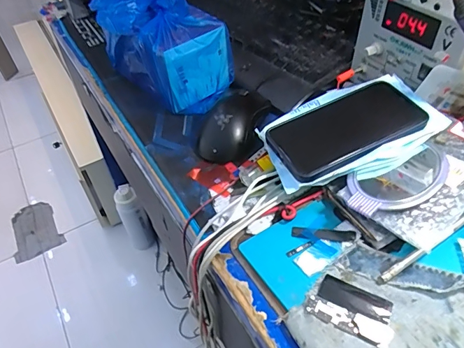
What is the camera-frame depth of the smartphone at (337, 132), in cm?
42.1
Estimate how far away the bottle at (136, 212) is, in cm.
127.1
